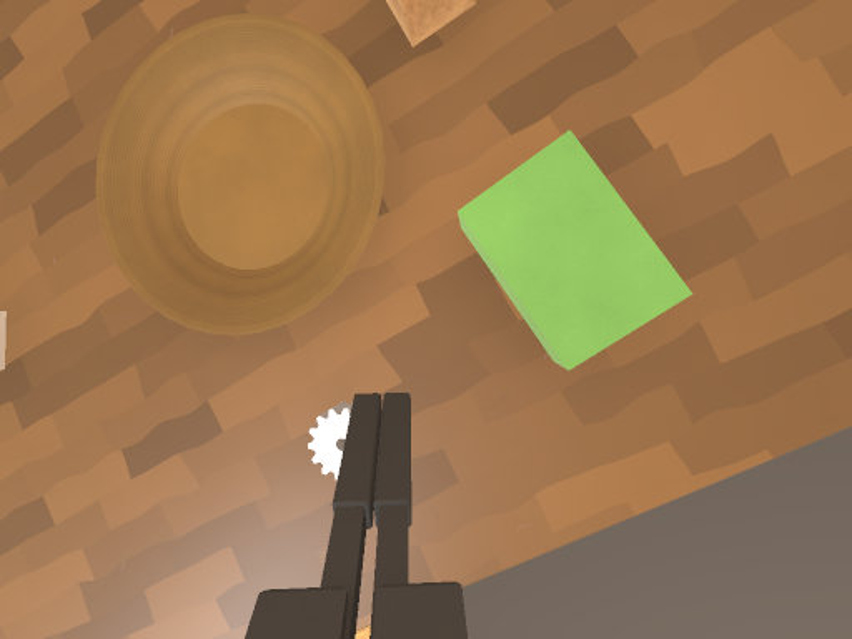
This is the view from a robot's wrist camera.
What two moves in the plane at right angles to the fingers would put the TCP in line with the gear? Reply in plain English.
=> The gripper is lined up with the gear once it moves 30 mm to the left and 42 mm down.
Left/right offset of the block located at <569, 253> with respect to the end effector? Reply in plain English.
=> The off-center distance of the block located at <569, 253> from the gripper centerline is 76 mm to the right.
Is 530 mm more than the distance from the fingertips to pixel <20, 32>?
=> yes
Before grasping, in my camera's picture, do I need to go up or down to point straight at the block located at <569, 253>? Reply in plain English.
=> In the wrist camera image, pointing straight at the block located at <569, 253> requires the gripper to move up.
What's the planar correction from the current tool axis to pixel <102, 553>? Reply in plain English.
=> Lining up the fingers on pixel <102, 553> means moving them 181 mm to the left and 136 mm down.
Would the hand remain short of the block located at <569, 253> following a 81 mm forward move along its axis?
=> no
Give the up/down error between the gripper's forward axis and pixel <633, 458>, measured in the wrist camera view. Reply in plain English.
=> The TCP, moving up or down in the tool frame to center on pixel <633, 458>, needs to go 47 mm down.
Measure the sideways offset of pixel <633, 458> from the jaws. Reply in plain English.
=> Seen from the wrist camera, pixel <633, 458> is offset from the fingertips by 115 mm to the right.
